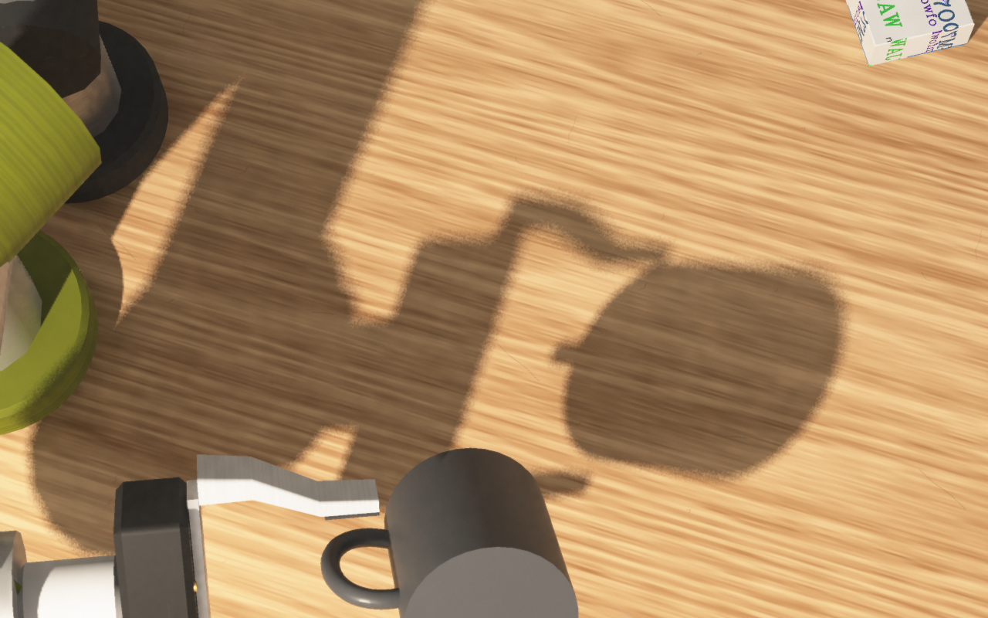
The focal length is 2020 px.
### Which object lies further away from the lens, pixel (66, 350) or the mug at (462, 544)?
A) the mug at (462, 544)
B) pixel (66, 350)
B)

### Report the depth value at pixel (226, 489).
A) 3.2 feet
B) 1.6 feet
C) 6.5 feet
A)

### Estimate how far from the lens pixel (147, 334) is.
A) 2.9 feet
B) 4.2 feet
B)

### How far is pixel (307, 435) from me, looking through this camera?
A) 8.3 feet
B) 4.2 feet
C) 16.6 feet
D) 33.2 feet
B)

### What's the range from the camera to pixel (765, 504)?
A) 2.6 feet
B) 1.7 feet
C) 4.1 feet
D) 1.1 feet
C)

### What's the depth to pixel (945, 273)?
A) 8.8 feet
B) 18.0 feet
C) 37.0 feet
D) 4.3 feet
D)

